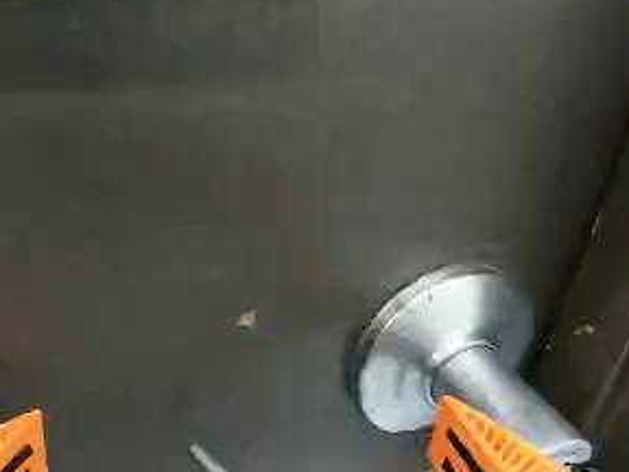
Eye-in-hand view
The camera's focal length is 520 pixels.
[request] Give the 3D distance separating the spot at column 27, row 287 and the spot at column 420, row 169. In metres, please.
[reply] Somewhere around 0.142 metres.
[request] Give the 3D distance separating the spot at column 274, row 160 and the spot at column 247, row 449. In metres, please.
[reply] Somewhere around 0.131 metres.
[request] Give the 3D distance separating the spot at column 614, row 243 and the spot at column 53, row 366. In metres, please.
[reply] Somewhere around 0.229 metres.
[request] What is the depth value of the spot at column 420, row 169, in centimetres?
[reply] 20.2 centimetres or so.
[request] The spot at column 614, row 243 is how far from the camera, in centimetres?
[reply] 24.1 centimetres or so.
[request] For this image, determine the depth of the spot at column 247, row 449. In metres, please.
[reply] Depth: 0.225 metres.
